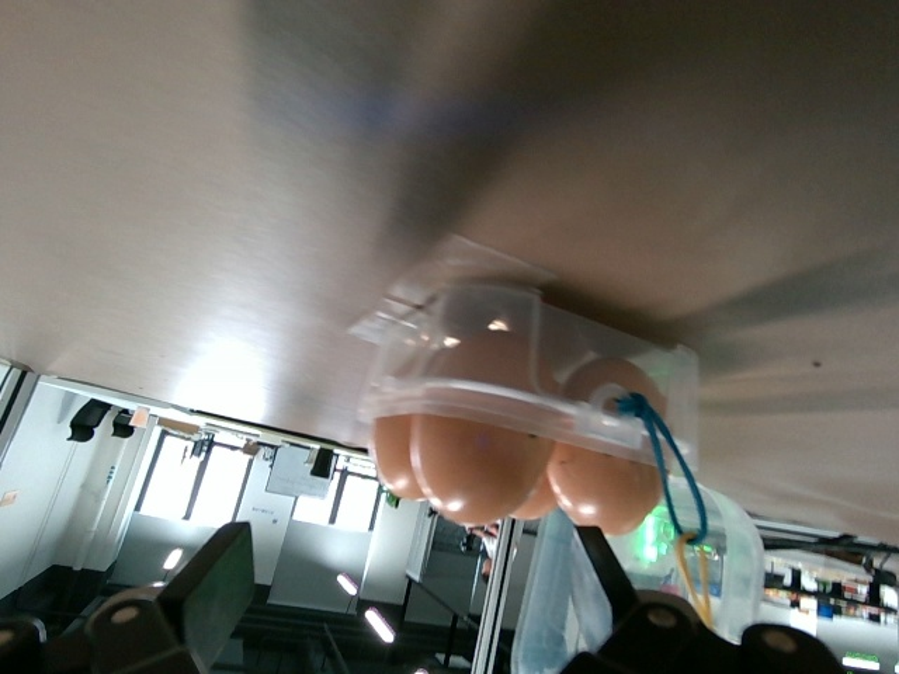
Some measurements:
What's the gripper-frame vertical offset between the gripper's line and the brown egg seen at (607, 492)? To line the gripper up with the brown egg seen at (607, 492) in its own frame, it must move 1.2 cm up.
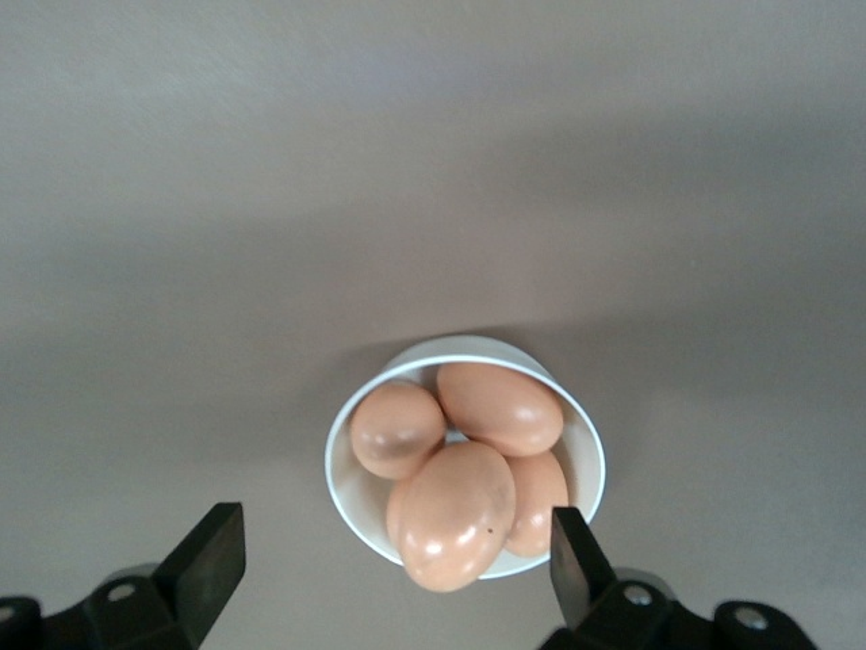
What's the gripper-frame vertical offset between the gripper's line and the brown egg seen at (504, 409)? To line the gripper up with the brown egg seen at (504, 409) in its own frame, it must move 1.9 cm up.
